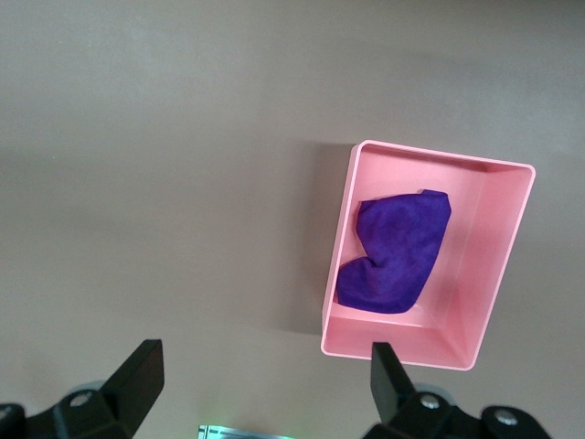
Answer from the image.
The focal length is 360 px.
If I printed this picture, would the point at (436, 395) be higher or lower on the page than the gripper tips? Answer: lower
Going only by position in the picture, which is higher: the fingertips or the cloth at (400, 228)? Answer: the cloth at (400, 228)
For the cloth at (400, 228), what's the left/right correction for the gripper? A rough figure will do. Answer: 18 centimeters to the right
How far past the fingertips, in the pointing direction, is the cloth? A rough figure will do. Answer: 39 centimeters
